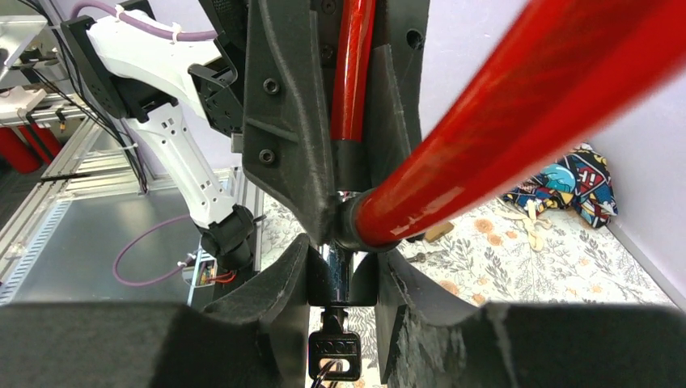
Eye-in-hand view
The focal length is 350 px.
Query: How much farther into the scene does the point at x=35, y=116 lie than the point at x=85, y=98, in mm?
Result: About 435 millimeters
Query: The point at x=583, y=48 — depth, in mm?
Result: About 34 millimeters
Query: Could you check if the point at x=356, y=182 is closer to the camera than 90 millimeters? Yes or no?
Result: No
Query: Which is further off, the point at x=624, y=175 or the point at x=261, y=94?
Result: The point at x=624, y=175
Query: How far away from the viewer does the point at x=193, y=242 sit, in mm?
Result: About 725 millimeters
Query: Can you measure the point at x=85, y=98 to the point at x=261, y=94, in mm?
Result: About 764 millimeters
